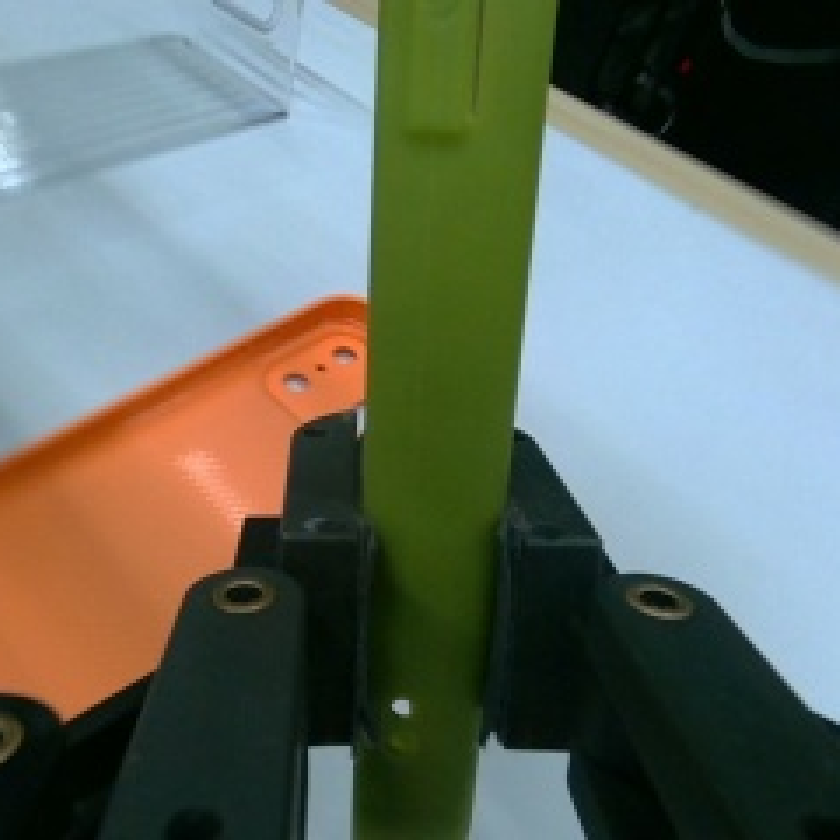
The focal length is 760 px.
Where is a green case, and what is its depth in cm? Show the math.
Pixel: (449, 351)
Edge pixels: (367, 416), (514, 422)
Size in the image = √((514 − 367)² + (422 − 416)²) = 147 px
True size ≈ 1.4 cm
Depth = focal length × true size ÷ size in the image = 760 × 1.4 ÷ 147 = 7.2 cm
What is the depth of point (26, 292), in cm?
24.3
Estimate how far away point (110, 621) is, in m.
0.170
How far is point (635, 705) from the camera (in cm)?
5.9
